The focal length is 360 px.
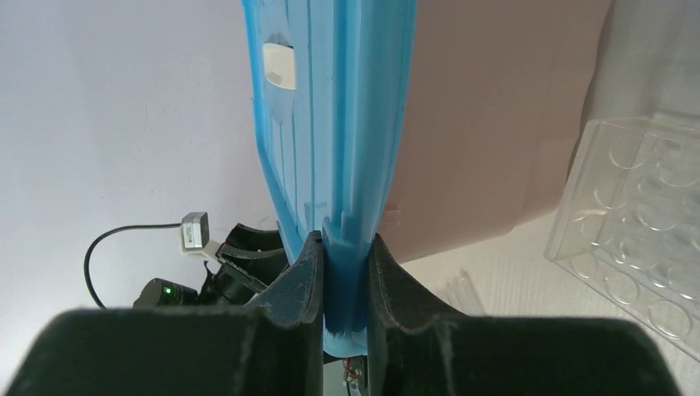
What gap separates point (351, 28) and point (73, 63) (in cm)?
83.0

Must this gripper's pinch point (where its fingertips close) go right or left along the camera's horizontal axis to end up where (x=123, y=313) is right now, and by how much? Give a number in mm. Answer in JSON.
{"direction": "left", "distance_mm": 20}

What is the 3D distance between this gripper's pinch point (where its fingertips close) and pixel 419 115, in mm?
60

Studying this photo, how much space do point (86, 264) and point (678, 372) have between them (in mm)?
964

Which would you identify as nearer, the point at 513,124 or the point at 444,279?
the point at 513,124

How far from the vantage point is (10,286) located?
2.441ft

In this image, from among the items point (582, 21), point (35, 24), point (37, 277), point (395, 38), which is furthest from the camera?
point (37, 277)

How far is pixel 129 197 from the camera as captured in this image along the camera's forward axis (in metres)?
0.781

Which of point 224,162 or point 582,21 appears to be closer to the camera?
point 582,21

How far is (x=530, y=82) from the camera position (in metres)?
0.173

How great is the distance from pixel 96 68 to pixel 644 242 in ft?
2.900

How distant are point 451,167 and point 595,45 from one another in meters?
0.098

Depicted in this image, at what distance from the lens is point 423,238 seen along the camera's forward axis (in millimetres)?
173

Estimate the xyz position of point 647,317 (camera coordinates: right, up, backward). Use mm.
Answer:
(145, -58, -173)

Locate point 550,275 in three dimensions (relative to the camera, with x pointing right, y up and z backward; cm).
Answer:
(12.5, -4.9, -22.4)

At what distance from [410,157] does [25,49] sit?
2.771 feet

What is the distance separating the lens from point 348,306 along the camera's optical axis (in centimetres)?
12.0

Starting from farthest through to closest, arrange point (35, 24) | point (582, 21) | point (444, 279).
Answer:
point (35, 24), point (444, 279), point (582, 21)

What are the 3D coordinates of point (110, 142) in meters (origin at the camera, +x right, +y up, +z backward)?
(-0.510, 0.117, -0.740)

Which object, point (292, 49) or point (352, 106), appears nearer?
point (352, 106)

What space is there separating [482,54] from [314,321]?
0.140m

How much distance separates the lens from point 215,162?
2.712 feet

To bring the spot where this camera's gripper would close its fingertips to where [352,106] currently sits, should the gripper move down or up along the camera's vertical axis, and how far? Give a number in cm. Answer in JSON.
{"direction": "up", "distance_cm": 4.3}

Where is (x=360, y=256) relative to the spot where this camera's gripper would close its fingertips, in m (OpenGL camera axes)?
(0.004, -0.002, 0.035)

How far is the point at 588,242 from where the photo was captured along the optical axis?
0.645ft

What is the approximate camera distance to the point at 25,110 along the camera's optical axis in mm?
675

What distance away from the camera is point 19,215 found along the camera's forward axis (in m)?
0.716
